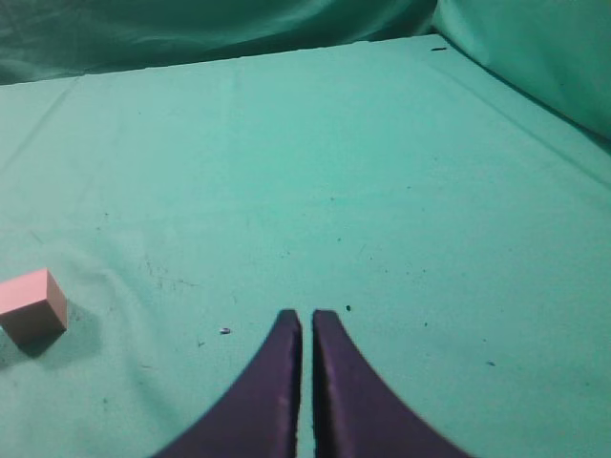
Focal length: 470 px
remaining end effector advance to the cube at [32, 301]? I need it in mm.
133 mm
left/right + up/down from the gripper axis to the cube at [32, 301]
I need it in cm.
15.4 cm left, 8.7 cm down
